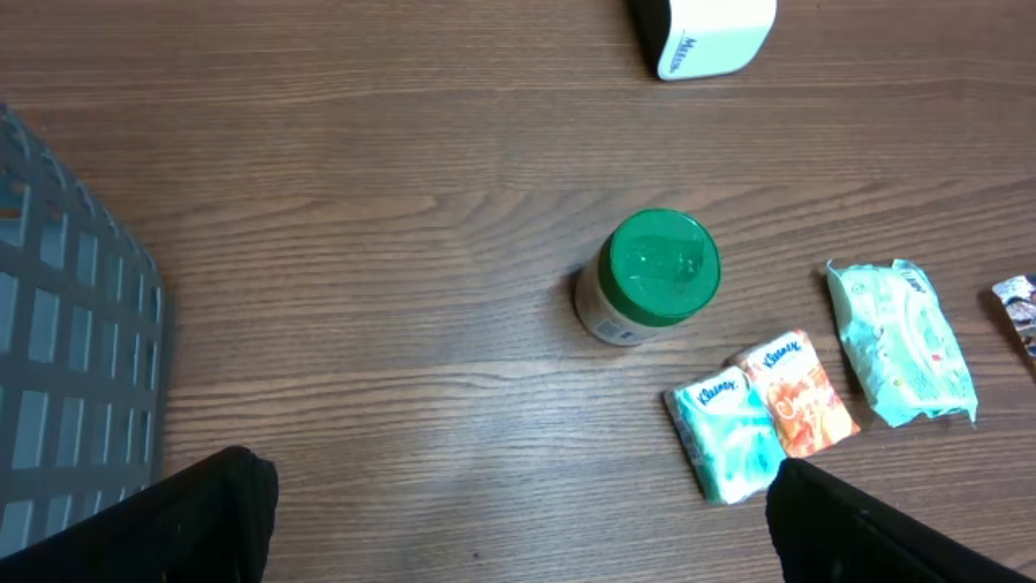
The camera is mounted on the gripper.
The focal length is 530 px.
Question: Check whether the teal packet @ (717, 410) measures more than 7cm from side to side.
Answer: No

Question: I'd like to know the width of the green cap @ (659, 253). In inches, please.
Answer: Best guess: 3in.

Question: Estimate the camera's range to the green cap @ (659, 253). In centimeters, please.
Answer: The green cap @ (659, 253) sits about 29cm away.

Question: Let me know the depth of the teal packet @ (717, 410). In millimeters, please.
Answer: Around 329mm.

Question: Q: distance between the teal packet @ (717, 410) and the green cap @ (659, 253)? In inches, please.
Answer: Somewhere around 4in.

